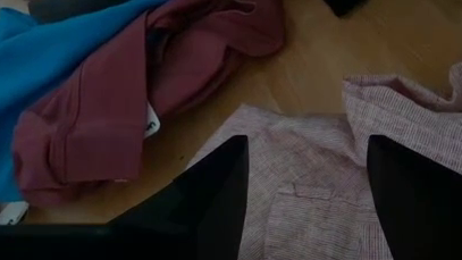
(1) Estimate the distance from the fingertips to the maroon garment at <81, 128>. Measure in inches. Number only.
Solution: 6.8
